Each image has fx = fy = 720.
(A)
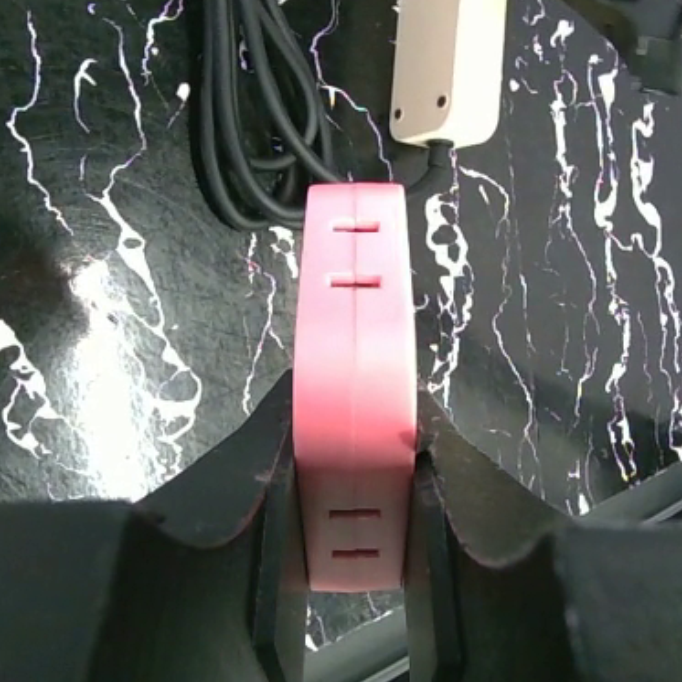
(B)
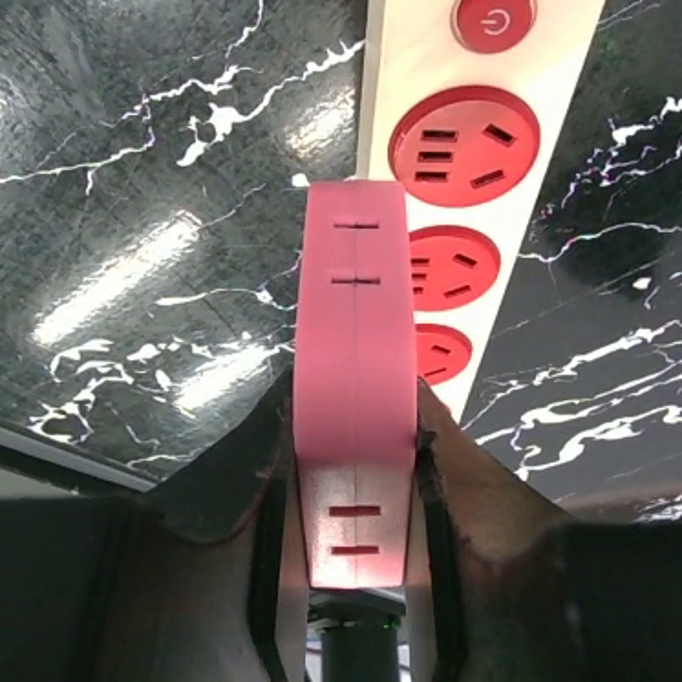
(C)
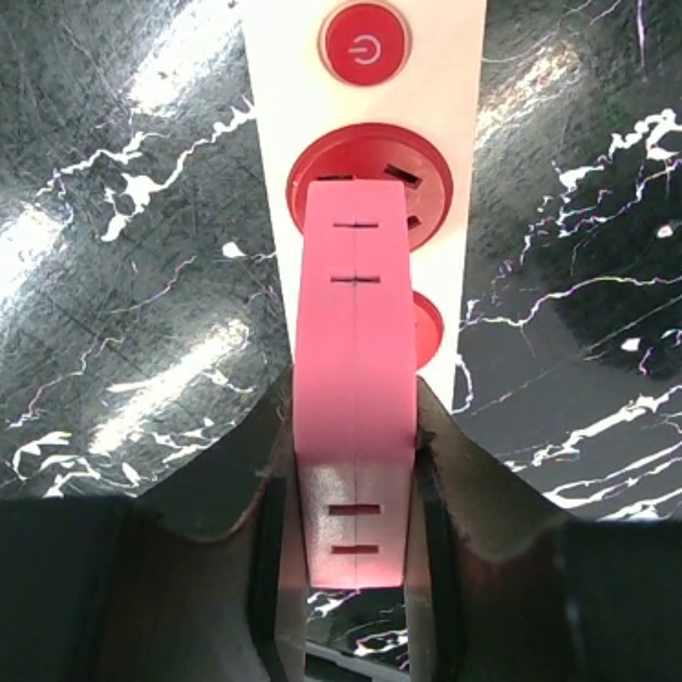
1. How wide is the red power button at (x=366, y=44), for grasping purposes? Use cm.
1.6
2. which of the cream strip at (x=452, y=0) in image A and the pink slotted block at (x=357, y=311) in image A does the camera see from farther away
cream strip
